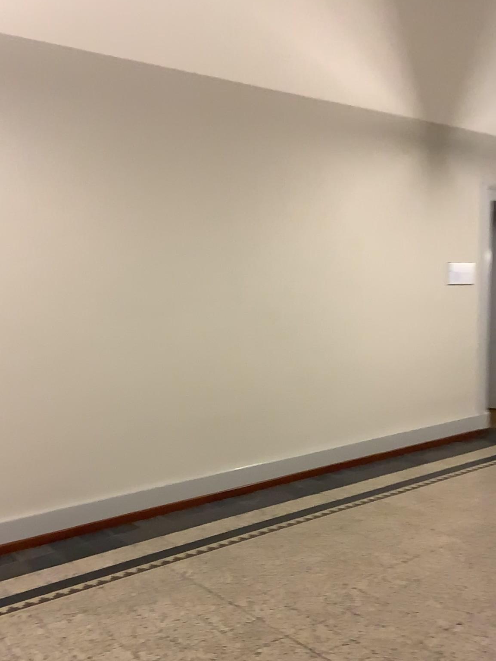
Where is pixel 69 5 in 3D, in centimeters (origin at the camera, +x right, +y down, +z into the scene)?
(-108, -197, 421)

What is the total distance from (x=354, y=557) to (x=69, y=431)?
74.9 inches

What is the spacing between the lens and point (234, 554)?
3.95m

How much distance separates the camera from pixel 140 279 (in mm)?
4619

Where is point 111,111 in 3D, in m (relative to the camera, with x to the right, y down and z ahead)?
(-0.87, -1.40, 4.43)

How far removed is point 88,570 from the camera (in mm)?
3711

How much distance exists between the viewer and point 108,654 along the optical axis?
2851mm

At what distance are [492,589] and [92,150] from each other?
11.2 ft

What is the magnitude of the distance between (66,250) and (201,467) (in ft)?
5.95

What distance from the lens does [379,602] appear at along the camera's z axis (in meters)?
3.32

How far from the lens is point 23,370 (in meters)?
4.12

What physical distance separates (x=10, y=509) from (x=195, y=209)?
2.34 metres

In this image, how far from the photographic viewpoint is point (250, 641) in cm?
295

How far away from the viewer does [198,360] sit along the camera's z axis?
4907 mm

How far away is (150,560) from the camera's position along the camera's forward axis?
385 cm

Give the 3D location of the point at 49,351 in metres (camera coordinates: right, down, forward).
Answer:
(-1.22, 0.13, 4.23)

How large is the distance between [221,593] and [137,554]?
27.9 inches
